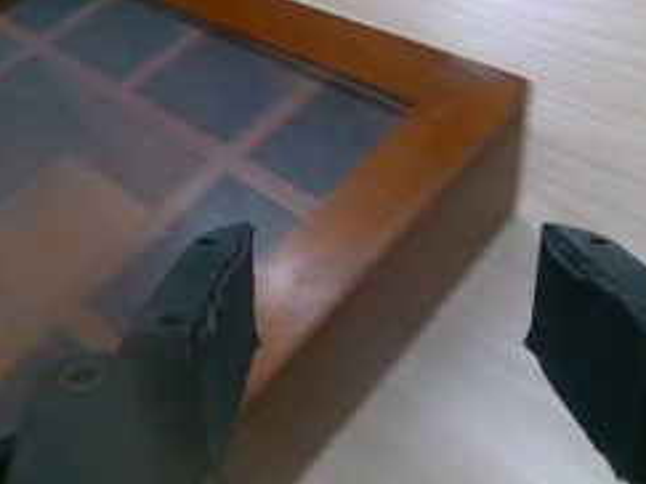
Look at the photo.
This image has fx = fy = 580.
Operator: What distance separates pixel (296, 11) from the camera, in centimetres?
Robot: In camera coordinates, pixel (296, 11) has a depth of 22.0 cm.
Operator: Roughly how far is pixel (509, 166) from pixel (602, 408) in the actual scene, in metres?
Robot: Going straight from pixel (509, 166) to pixel (602, 408) covers 0.123 m.
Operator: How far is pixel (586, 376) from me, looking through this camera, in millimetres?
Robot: The z-distance from the camera to pixel (586, 376) is 81 mm.
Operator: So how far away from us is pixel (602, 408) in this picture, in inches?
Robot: Along the camera's viewing axis, pixel (602, 408) is 3.0 in out.
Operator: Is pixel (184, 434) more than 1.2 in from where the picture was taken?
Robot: Yes.
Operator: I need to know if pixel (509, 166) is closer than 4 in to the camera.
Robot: No.
